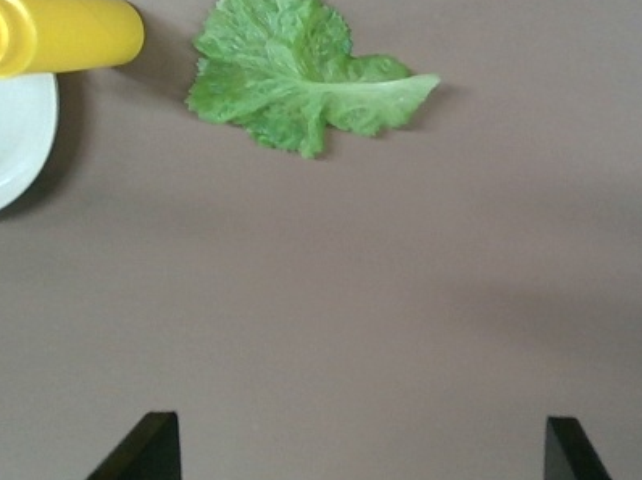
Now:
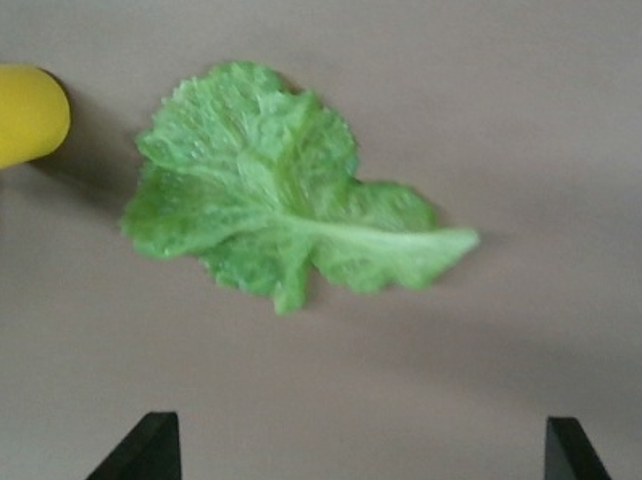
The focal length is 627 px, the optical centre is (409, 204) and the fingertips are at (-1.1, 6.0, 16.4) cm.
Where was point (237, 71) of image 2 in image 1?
out of view
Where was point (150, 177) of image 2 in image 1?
[205, 70]
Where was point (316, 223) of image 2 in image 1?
[326, 84]
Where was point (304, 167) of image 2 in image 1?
[313, 49]
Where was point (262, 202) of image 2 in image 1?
[286, 74]
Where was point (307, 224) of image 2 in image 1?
[319, 85]
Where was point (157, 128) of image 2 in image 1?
[207, 29]
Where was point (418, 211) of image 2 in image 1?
[398, 71]
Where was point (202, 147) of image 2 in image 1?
[240, 41]
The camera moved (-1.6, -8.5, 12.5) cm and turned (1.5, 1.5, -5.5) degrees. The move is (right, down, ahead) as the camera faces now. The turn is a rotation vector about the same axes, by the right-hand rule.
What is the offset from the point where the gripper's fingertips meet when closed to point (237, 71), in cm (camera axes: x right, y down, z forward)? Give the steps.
Same point in image 1: out of view, so can't triangulate
Depth: about 30.1 cm
Right of the camera = (x - centre x) * depth / focal length = (237 - 409) * 30.1 / 627 = -8.3 cm
Down from the camera = (y - centre y) * depth / focal length = (71 - 204) * 30.1 / 627 = -6.4 cm
From the fingertips = (right, down, depth) - fingertips = (-8.3, -6.4, 30.1) - (-1.1, 6.0, 16.4) = (-7.2, -12.4, 13.7) cm
Is that point where the fingertips would close? no
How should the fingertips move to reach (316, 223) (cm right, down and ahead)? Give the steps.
Same point in image 1: (326, 84)
Lens distortion: small
Without the rotation = (326, 84) rotated by (-1.5, -1.5, 5.5) degrees = (321, 92)
Parallax in y = 92 - 223 = -131 px
Pixels from centre = 92 - 204 = -112 px
Depth = (focal length * move down - pixels from centre * move ahead) / parallax = (627 * (-8.5) - (-112) * 12.5) / (-131) = (-5329.5 - (-1400)) / (-131) = -3929.5 / (-131) = 30.0 cm
Right of the camera = (x - centre x) * depth / focal length = (316 - 409) * 30.0 / 627 = -4.4 cm
Down from the camera = (y - centre y) * depth / focal length = (223 - 204) * 30.0 / 627 = 0.9 cm
From the fingertips = (right, down, depth) - fingertips = (-4.4, 0.9, 30.0) - (-1.1, 6.0, 16.4) = (-3.3, -5.1, 13.6) cm
Is that point where the fingertips would close? no
